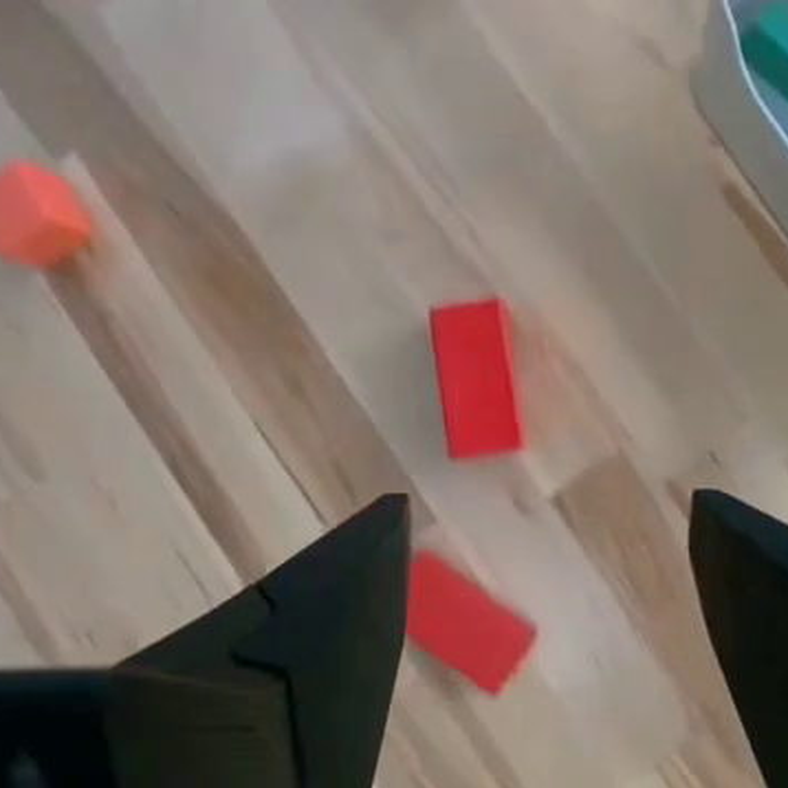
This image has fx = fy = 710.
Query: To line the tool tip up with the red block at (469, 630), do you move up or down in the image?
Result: The gripper should go down.
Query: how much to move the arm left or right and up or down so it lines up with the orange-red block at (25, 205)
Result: Go 205 millimeters left and 27 millimeters up.
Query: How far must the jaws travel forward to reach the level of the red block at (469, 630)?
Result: About 144 millimeters, forward only.
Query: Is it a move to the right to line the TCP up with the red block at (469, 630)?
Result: no
